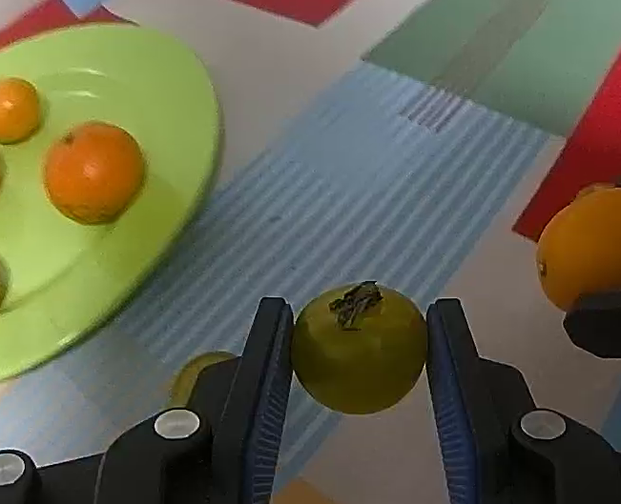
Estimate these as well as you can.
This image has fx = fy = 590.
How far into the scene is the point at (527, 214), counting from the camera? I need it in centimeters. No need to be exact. Roughly 21 centimeters.
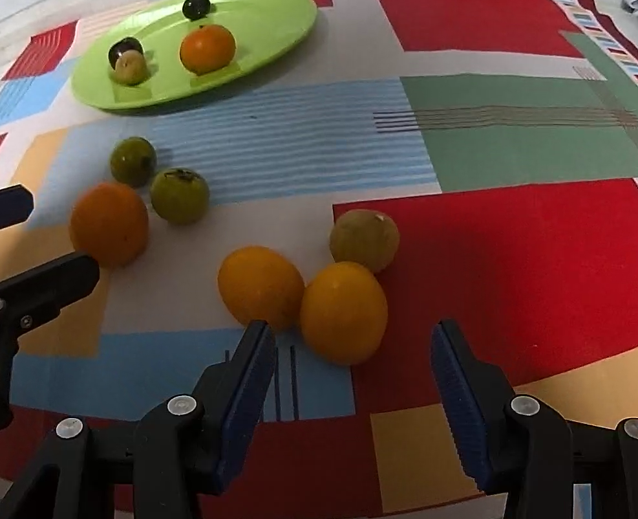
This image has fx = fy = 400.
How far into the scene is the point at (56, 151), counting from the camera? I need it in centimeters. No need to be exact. Roughly 24 centimeters.
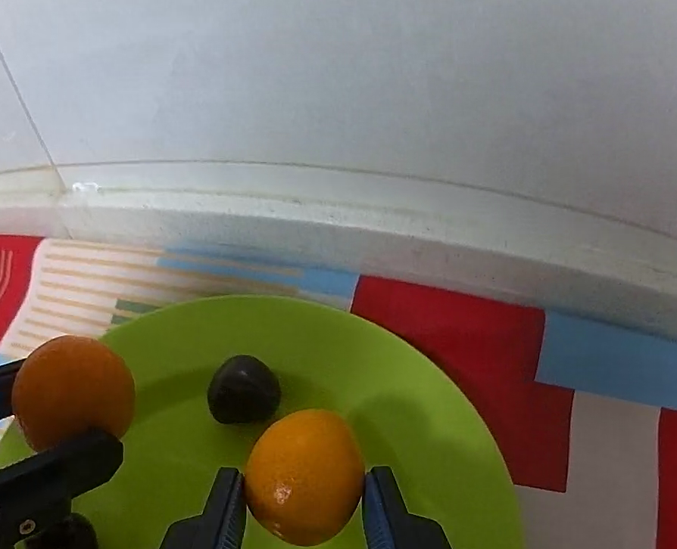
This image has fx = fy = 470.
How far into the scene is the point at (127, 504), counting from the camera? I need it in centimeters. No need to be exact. Roughly 15 centimeters.
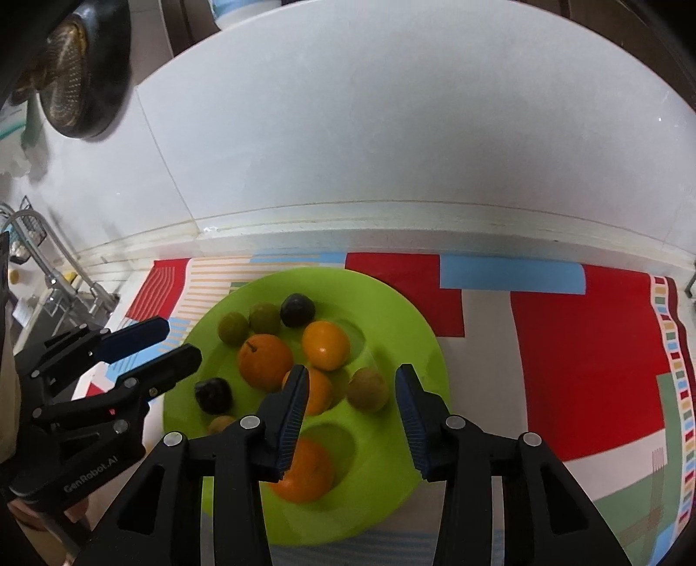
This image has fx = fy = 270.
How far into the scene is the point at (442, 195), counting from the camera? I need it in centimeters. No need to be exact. Roughly 21 centimeters.
